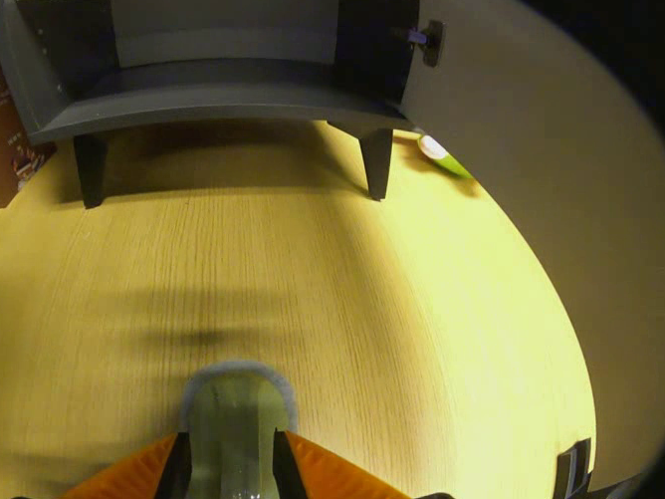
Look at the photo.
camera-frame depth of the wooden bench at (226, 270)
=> 0.256 m
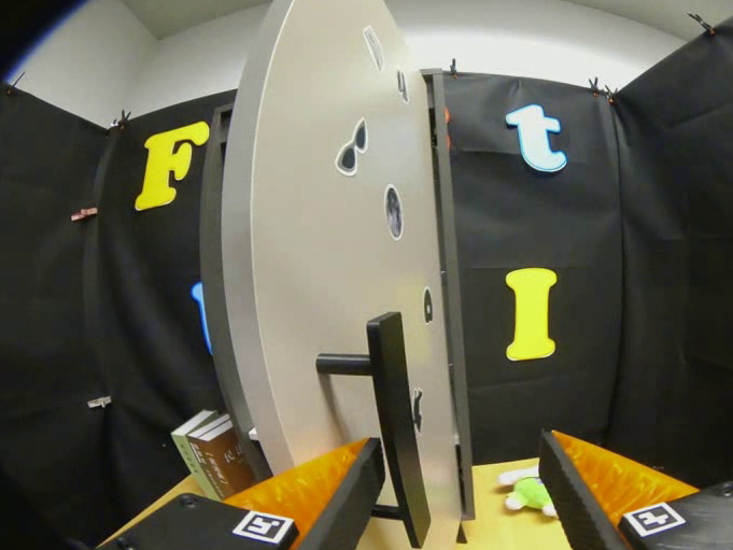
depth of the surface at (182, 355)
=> 0.940 m
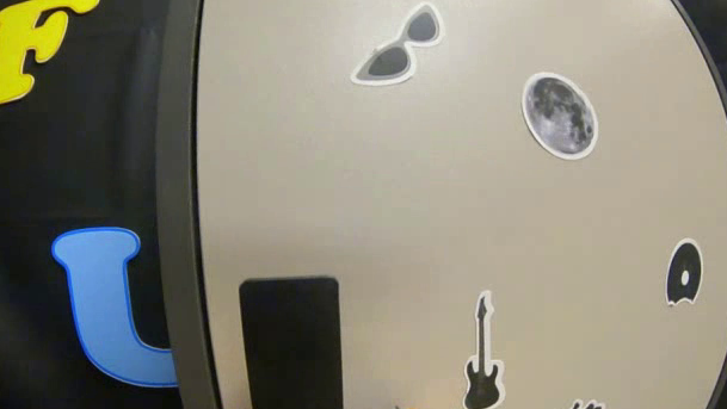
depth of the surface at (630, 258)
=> 0.170 m
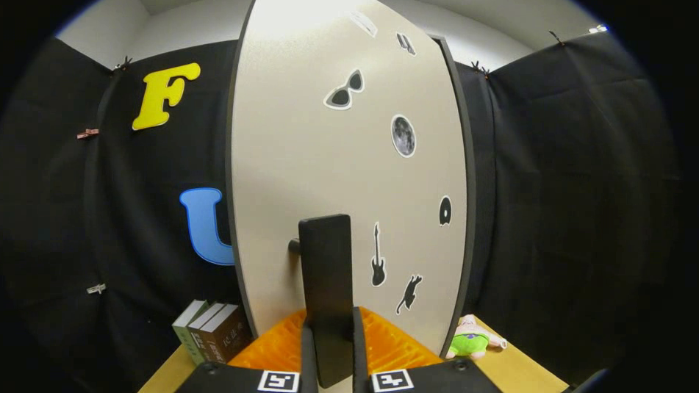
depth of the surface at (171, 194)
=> 0.648 m
